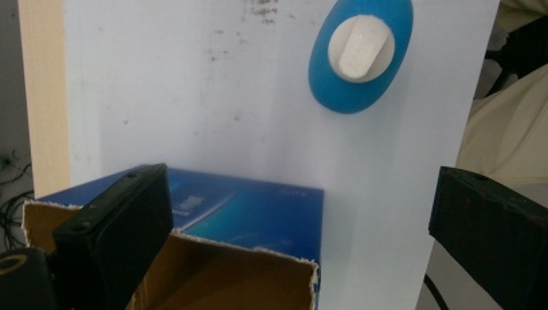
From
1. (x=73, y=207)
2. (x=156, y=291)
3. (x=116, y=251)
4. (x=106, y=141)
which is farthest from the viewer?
(x=106, y=141)

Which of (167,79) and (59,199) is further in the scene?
(167,79)

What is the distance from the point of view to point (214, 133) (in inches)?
14.85

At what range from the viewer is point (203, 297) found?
297mm

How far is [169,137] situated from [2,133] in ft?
4.738

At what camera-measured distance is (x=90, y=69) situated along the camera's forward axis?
0.384 metres

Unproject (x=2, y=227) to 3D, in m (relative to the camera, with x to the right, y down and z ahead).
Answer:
(-1.332, 0.355, 1.398)

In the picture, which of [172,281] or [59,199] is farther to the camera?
[172,281]

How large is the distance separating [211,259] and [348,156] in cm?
21.5

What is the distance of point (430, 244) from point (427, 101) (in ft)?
0.583

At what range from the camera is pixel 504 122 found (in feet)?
1.400

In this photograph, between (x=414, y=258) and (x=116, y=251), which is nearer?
(x=116, y=251)

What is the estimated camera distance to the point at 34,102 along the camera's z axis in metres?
0.407

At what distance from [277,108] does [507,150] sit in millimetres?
339

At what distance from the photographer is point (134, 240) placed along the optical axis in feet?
0.247

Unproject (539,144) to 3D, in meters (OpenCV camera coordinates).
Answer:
(0.363, -0.015, 0.402)

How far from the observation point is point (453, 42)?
32.2 centimetres

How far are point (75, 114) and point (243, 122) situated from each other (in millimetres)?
238

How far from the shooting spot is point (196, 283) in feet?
1.042

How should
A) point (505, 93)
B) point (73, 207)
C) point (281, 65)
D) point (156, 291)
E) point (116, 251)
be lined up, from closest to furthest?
point (116, 251), point (73, 207), point (156, 291), point (281, 65), point (505, 93)

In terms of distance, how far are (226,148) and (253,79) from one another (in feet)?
0.306

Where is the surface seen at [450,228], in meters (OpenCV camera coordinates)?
(0.054, 0.022, 0.088)

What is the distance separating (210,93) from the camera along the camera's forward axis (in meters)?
0.370
